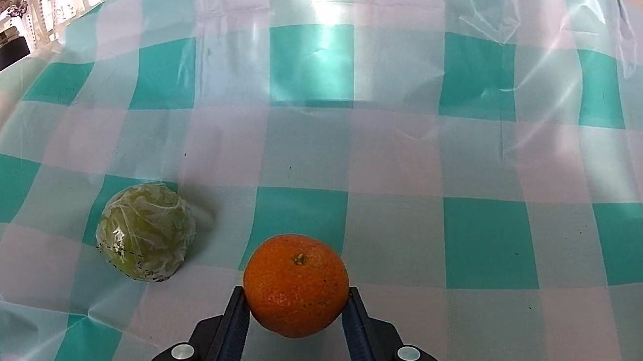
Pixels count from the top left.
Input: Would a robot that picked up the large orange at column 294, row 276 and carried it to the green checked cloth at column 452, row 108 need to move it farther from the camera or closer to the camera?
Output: Farther
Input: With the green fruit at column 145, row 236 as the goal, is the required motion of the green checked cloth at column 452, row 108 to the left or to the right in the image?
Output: Left
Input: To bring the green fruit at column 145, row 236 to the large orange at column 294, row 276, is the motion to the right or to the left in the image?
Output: Right
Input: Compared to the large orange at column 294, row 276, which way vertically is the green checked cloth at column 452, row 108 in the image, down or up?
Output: Up
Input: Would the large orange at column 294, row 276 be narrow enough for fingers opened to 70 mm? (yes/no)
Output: Yes
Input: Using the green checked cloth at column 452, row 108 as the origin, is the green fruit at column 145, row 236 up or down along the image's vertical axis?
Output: Down
